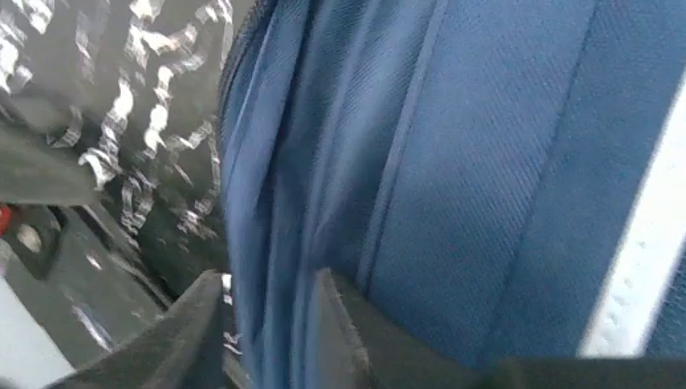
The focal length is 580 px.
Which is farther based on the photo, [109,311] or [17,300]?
[17,300]

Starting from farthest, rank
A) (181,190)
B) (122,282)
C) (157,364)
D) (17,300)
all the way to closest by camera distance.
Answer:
(17,300)
(122,282)
(181,190)
(157,364)

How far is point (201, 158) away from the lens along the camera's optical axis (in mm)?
335

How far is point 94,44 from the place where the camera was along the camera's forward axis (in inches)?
14.41

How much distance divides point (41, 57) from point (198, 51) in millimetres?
160

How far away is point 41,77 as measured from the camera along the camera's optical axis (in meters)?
0.404

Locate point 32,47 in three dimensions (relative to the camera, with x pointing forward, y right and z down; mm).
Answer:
(404, -230, -110)

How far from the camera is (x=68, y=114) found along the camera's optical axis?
0.394 m

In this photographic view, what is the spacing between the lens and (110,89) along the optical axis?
365 mm

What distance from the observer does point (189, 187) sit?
344mm

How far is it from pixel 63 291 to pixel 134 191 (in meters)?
0.132

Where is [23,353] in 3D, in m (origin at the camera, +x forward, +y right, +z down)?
(0.486, -0.289, 0.144)

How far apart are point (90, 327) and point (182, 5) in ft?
0.835

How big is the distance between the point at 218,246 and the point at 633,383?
316mm

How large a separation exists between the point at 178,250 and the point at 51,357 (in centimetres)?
20.5

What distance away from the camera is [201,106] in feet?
1.073

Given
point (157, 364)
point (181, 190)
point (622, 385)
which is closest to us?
point (622, 385)

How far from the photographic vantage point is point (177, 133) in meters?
0.341

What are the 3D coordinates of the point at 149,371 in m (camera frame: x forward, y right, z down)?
(0.078, -0.027, 0.025)

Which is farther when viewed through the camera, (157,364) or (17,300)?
(17,300)

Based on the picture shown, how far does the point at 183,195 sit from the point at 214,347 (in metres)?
0.249

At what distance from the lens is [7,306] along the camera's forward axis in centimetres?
48.7
